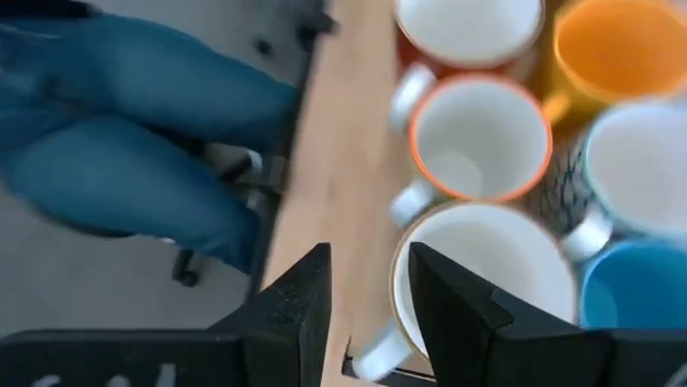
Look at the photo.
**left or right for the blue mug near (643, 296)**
From what I can see, right.

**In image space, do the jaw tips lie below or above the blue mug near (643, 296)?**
In the camera image, the jaw tips are above the blue mug near (643, 296).

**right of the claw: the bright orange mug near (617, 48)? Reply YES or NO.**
YES

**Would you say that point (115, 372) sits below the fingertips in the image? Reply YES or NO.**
YES.

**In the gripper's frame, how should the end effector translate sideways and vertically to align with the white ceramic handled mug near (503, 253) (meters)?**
Shift 0.079 meters right and 0.041 meters down.

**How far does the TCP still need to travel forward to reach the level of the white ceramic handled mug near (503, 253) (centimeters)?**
7.2 centimeters ahead.

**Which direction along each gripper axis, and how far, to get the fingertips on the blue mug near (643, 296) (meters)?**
It's 0.186 meters right, 0.084 meters down and 0.091 meters forward in the gripper's frame.

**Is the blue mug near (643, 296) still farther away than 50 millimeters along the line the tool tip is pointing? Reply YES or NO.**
YES

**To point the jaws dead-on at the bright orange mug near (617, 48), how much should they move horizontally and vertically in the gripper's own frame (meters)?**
It's 0.194 meters right and 0.067 meters up.

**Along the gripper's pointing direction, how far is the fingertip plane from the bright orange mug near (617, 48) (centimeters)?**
18.1 centimeters ahead.

